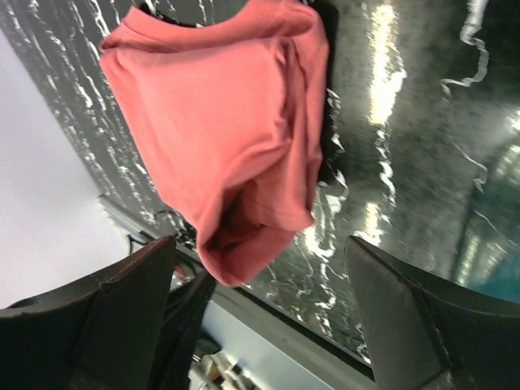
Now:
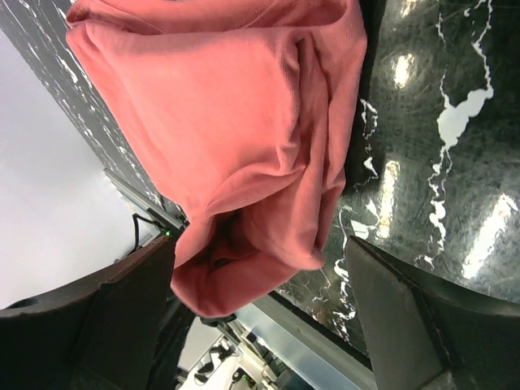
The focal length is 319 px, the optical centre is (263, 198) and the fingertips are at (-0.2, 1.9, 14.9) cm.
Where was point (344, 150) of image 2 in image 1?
[319, 127]
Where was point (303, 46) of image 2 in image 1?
[288, 48]
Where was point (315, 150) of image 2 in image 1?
[298, 126]
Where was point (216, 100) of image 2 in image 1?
[225, 94]
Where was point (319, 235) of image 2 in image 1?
[308, 200]
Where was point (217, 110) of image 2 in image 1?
[225, 103]
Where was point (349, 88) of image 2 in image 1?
[319, 79]
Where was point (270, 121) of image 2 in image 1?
[265, 108]
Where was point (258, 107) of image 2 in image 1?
[256, 98]
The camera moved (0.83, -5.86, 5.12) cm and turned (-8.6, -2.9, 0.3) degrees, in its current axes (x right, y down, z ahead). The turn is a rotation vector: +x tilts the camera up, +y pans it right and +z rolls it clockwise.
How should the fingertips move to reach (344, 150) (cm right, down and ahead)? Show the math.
Match in image 1: (319, 127)
Lens distortion: small
Without the rotation = (319, 127) rotated by (8.6, 2.9, -0.3) degrees = (338, 73)
Disparity in y = 73 − 150 = -77 px
Pixels from centre = 73 − 198 = -125 px
Depth = (focal length × move down − pixels from centre × move ahead) ÷ disparity = (319 × (-5.86) − (-125) × 5.12) ÷ (-77) = (-1869.34 − (-640)) ÷ (-77) = -1229.34 ÷ (-77) = 16.0 cm
Right of the camera = (x − centre x) × depth ÷ focal length = (344 − 263) × 16.0 ÷ 319 = 4.1 cm
Down from the camera = (y − centre y) × depth ÷ focal length = (150 − 198) × 16.0 ÷ 319 = -2.4 cm
Offset = (right, down, depth) − fingertips = (4.1, -2.4, 16.0) − (-0.2, 1.9, 14.9) = (4.3, -4.3, 1.1) cm
Between the fingers? no
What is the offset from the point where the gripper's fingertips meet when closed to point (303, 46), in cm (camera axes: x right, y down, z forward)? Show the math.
Match in image 1: (288, 48)
Lens distortion: small
Without the rotation = (288, 48) rotated by (8.6, 2.9, -0.3) degrees = (306, -17)
Disparity in y = -17 − 46 = -63 px
Pixels from centre = -17 − 198 = -215 px
Depth = (focal length × move down − pixels from centre × move ahead) ÷ disparity = (319 × (-5.86) − (-215) × 5.12) ÷ (-63) = (-1869.34 − (-1100.8)) ÷ (-63) = -768.54 ÷ (-63) = 12.2 cm
Right of the camera = (x − centre x) × depth ÷ focal length = (303 − 263) × 12.2 ÷ 319 = 1.5 cm
Down from the camera = (y − centre y) × depth ÷ focal length = (46 − 198) × 12.2 ÷ 319 = -5.8 cm
Offset = (right, down, depth) − fingertips = (1.5, -5.8, 12.2) − (-0.2, 1.9, 14.9) = (1.7, -7.7, -2.7) cm
Between the fingers? no
